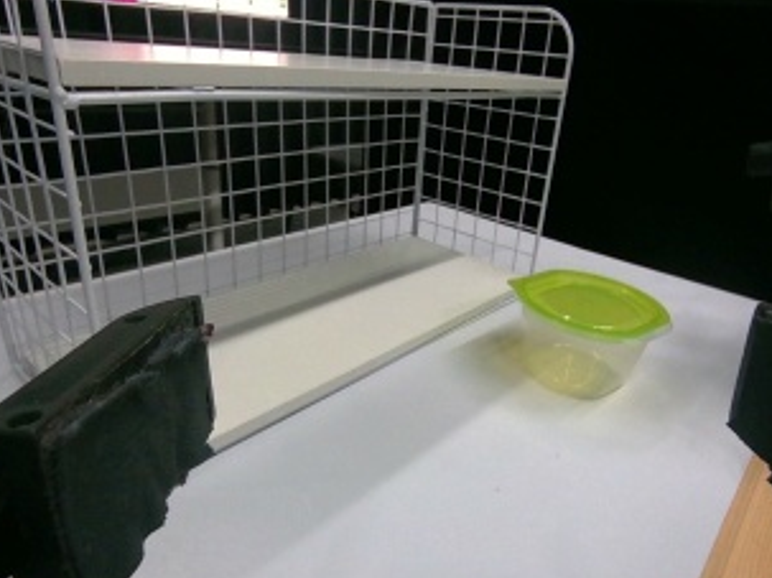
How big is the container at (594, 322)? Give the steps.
Real size ≈ 9.9 cm
Edges: (522, 342), (668, 319)
Apparent size = √((668 − 522)² + (342 − 319)²) = 148 px
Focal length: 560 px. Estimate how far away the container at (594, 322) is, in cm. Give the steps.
Distance = focal length × real size / apparent size = 560 × 9.9 / 148 = 37.5 cm
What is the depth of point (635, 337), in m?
0.351
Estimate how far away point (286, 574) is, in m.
0.243
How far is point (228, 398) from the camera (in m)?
0.330
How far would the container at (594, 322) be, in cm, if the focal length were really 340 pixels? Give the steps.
Distance = focal length × real size / apparent size = 340 × 9.9 / 148 = 22.7 cm
